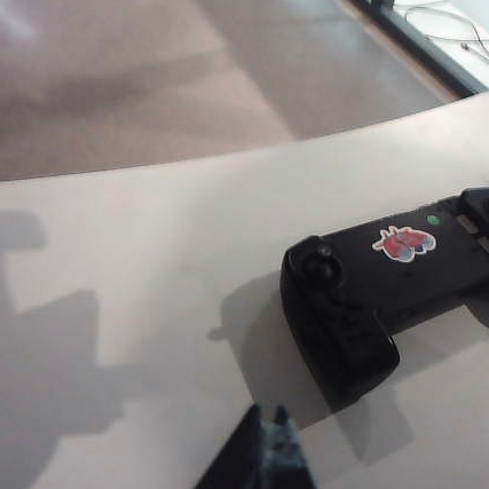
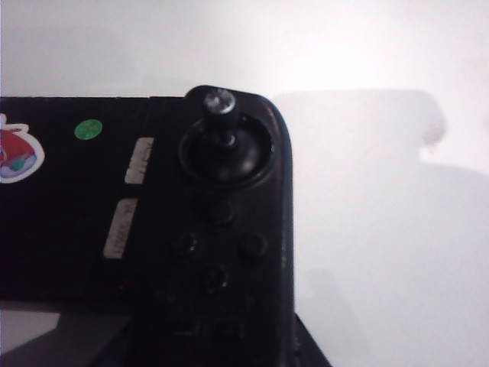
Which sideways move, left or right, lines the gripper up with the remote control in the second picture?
left
